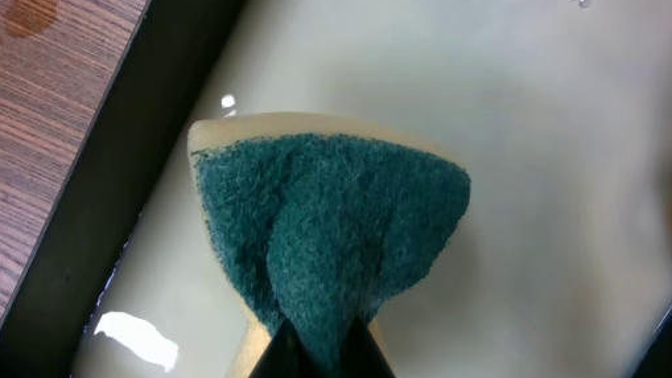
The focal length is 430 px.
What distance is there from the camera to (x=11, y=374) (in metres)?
0.118

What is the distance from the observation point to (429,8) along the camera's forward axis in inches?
5.39

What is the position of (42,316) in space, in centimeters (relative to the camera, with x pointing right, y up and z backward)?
(-8.4, -3.7, -12.0)

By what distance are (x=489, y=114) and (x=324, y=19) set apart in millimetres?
61

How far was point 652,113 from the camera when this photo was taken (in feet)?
0.452

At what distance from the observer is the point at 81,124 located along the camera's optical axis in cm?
14.4

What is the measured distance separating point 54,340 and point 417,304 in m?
0.118

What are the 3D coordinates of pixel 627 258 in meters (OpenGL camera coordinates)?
(0.096, -0.023, -0.142)

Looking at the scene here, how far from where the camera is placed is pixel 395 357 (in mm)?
148

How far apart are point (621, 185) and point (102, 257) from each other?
0.169 m

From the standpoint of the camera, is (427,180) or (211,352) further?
(211,352)

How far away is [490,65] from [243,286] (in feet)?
0.338

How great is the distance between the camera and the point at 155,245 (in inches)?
5.72

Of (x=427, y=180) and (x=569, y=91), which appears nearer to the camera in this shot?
(x=427, y=180)

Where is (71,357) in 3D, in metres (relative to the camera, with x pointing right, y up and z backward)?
(-0.093, -0.059, -0.147)

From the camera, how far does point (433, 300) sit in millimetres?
146

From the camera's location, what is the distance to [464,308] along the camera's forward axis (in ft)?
0.477

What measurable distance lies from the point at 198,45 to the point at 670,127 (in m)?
0.150

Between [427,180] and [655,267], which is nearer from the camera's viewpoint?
[427,180]

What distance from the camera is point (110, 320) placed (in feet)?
0.484

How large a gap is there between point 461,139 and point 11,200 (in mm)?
156
